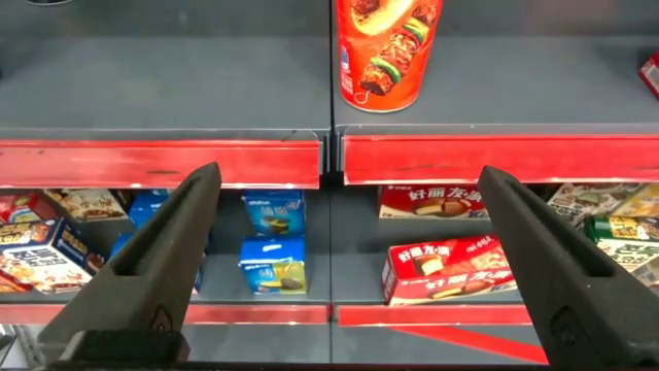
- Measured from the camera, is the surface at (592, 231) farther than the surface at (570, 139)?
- Yes.
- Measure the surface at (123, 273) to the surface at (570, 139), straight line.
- 35.2 centimeters.
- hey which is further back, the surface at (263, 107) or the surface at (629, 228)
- The surface at (629, 228).
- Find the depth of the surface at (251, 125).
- 29.6 centimeters.
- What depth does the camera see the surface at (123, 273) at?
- 7.8 centimeters.
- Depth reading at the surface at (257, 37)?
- 37.6 centimeters.
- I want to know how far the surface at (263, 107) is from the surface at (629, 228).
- 55.9 centimeters.
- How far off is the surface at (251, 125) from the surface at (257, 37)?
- 13.9 centimeters.
